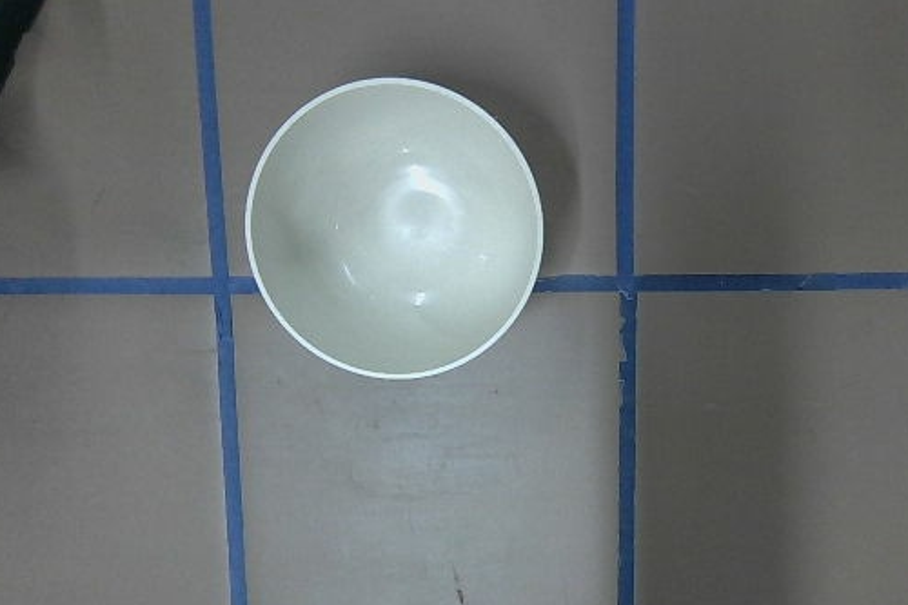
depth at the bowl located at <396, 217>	49 cm
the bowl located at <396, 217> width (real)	15 cm
